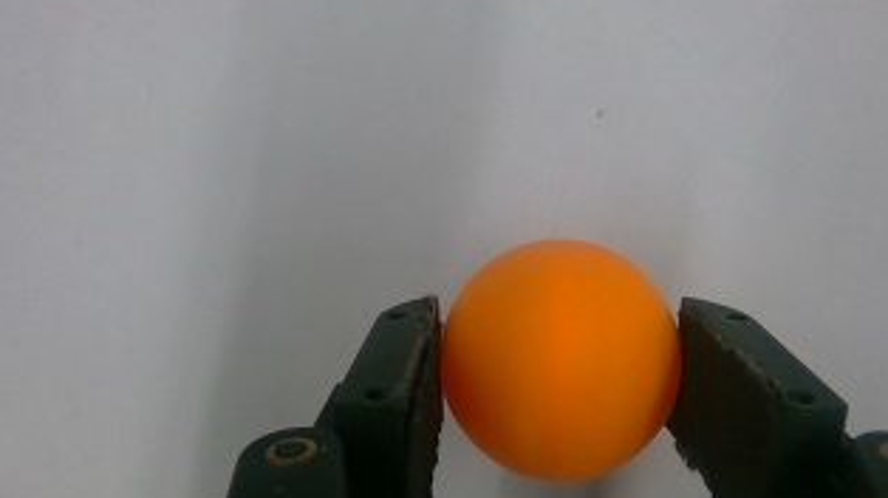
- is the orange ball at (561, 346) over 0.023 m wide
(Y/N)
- Y
